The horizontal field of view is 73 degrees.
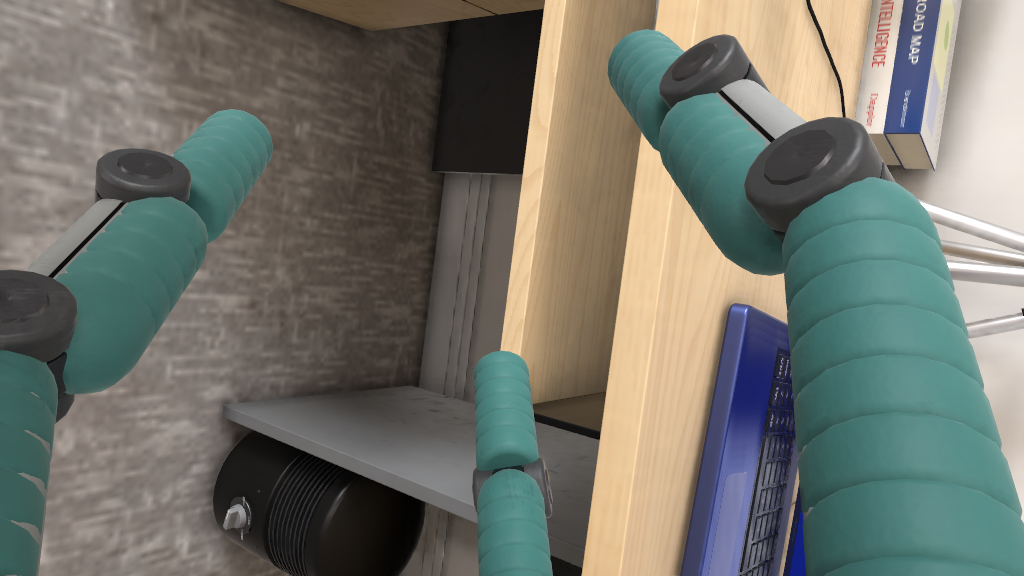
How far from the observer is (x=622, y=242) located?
58.9 centimetres

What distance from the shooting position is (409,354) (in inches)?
52.14

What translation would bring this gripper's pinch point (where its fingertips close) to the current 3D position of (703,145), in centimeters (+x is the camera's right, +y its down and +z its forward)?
(4.0, -0.5, -6.5)

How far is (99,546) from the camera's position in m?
0.902

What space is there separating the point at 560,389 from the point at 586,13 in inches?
10.98

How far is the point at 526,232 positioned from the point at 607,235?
10.4cm

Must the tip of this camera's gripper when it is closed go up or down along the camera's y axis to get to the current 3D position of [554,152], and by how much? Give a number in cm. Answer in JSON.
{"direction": "up", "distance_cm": 8.0}

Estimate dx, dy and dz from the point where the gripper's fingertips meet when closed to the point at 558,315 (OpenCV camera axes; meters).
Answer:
(0.047, 0.036, 0.355)

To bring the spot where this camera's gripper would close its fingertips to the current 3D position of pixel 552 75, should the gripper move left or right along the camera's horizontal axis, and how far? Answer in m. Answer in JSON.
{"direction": "right", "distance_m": 0.040}

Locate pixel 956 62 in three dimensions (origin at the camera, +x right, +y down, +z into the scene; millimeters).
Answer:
(555, -281, 867)

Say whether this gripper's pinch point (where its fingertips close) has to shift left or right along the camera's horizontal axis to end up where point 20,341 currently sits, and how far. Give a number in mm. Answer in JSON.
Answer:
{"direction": "left", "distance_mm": 47}

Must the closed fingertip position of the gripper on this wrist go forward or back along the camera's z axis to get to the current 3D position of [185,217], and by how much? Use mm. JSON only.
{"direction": "back", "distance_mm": 48}

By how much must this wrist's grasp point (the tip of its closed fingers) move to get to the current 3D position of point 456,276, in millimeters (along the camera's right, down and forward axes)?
(-93, -6, 1144)

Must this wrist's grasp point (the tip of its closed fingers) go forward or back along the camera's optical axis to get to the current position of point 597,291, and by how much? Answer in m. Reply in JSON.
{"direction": "forward", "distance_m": 0.399}

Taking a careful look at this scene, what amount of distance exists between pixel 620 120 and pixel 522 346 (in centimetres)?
20.6

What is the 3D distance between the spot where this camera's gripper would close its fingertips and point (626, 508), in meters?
0.286

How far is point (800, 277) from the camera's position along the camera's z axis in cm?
7.3

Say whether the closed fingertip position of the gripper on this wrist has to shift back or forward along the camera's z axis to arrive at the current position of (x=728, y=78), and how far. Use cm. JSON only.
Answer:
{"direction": "back", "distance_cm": 5.4}

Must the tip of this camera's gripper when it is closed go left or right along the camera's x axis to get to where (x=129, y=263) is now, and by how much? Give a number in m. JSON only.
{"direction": "left", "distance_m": 0.044}

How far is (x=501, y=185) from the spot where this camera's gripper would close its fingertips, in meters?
1.122
